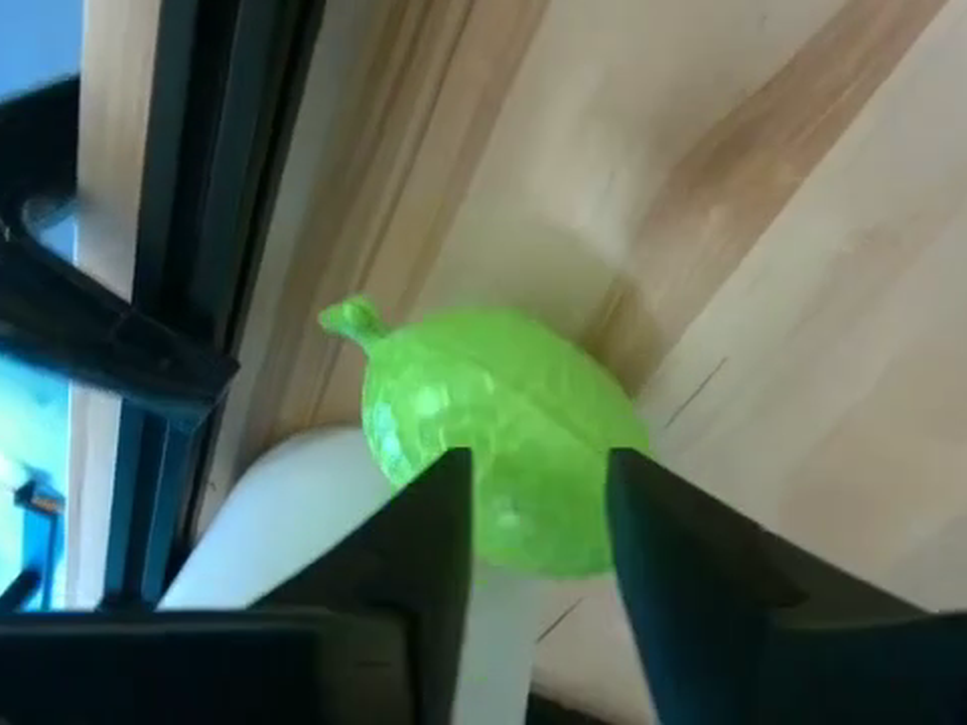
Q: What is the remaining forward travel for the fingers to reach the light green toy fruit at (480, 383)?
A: That'd be 1.6 cm.
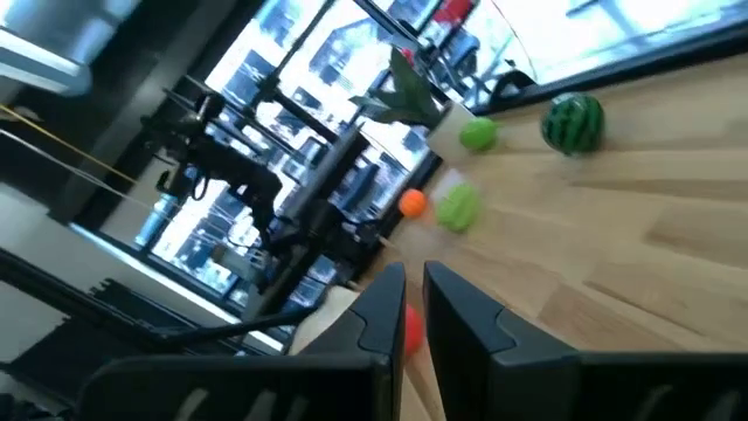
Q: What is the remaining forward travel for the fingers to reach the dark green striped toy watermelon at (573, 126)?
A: That'd be 30.0 cm.
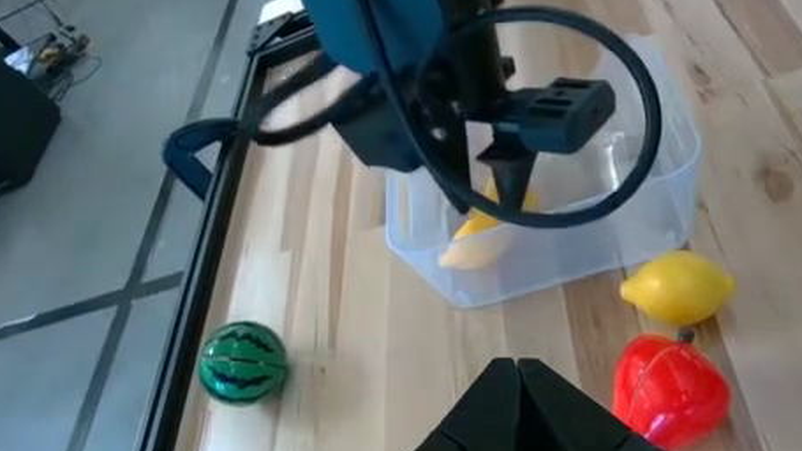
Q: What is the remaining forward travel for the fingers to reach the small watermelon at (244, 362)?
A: That'd be 26.2 cm.
